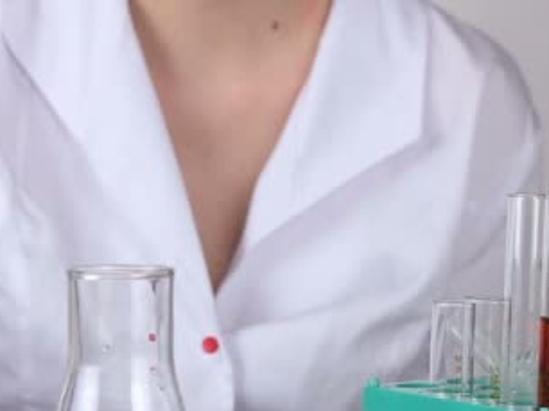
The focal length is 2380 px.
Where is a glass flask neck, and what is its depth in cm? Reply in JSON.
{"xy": [121, 316], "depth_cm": 79.7}
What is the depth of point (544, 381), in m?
0.93
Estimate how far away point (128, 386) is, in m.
0.80
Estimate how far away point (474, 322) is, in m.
0.98
